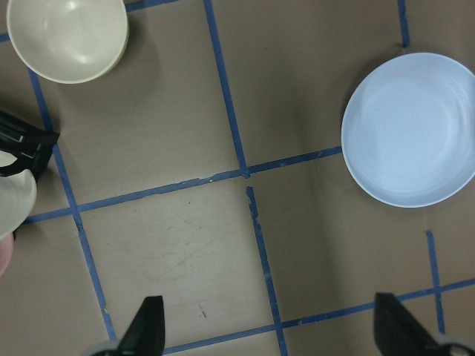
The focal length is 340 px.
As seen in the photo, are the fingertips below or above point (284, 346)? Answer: In the photo, the fingertips are above point (284, 346).
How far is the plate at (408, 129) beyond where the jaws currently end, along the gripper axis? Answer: 323 mm forward.
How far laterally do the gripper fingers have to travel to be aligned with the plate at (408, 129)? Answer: Looks like 216 mm right.
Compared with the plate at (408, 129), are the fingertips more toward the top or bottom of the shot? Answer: The fingertips are nearer the bottom of the shot than the plate at (408, 129).
